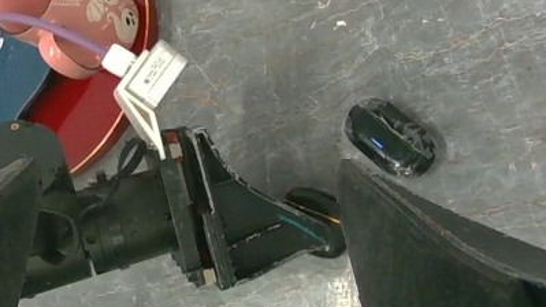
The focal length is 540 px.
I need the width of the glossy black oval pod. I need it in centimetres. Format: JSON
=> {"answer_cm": 3.9}
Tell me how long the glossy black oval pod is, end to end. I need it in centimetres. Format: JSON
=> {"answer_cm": 6.4}
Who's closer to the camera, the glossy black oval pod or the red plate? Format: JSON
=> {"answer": "glossy black oval pod"}
